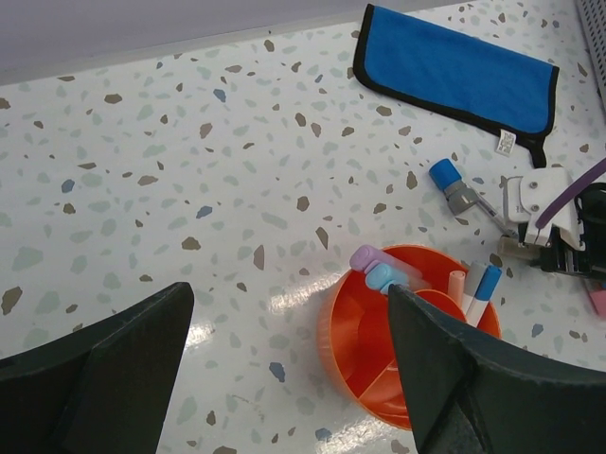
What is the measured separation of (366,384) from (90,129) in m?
0.39

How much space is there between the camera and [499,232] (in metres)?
0.45

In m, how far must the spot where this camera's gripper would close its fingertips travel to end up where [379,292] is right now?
0.18

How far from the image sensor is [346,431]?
0.35 metres

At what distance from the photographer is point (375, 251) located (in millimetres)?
289

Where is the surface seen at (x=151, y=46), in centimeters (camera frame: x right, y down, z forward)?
(-19.8, -23.0, 45.8)

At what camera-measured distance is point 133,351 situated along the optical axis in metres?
0.10

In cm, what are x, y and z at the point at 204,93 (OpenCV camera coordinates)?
(-12.8, -16.7, 44.7)

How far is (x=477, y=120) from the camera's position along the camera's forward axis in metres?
0.49

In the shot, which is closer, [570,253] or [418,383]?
[418,383]

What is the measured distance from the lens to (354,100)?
478mm

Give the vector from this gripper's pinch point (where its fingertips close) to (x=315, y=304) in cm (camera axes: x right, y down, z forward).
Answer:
(1.5, 5.3, 24.0)

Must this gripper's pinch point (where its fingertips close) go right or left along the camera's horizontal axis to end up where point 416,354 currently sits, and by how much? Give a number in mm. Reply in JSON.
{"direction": "right", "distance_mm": 40}

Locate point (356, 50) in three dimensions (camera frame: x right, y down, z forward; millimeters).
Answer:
(65, -245, 500)

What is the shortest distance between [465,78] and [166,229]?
0.44 meters

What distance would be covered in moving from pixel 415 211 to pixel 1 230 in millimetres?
440

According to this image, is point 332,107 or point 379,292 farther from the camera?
point 332,107

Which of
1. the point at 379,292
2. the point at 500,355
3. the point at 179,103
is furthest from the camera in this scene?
the point at 179,103

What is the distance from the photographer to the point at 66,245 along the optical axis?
1.206 ft

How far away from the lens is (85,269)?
36.3 cm

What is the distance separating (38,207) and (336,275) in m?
0.32

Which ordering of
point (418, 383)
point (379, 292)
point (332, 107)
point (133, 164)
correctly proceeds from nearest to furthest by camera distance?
1. point (418, 383)
2. point (379, 292)
3. point (133, 164)
4. point (332, 107)

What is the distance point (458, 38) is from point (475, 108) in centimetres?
11.7

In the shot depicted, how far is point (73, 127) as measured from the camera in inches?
16.06

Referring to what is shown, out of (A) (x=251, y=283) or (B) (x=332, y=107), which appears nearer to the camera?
(A) (x=251, y=283)

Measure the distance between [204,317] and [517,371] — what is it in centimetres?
33.8

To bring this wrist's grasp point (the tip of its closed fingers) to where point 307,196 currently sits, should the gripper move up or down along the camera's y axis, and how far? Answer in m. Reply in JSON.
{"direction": "up", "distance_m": 0.063}
